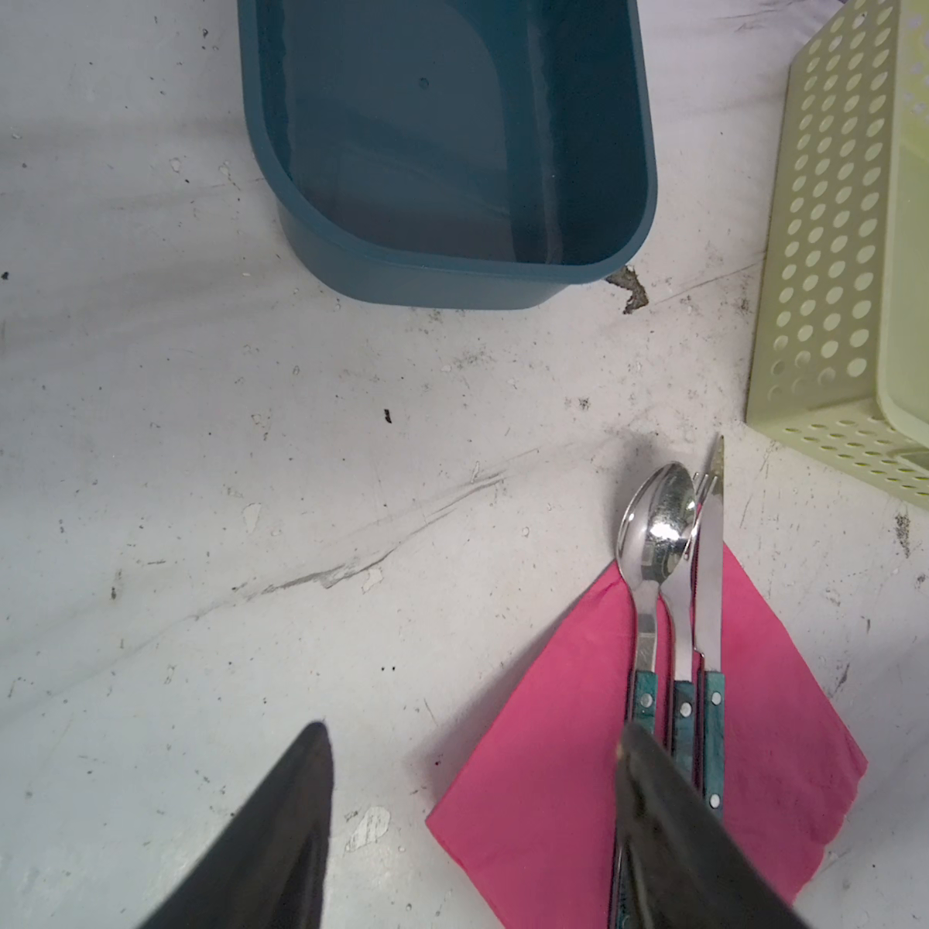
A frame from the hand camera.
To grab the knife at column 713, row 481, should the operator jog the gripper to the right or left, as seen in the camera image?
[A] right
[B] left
[A] right
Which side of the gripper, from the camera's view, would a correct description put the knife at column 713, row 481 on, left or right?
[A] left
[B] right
[B] right
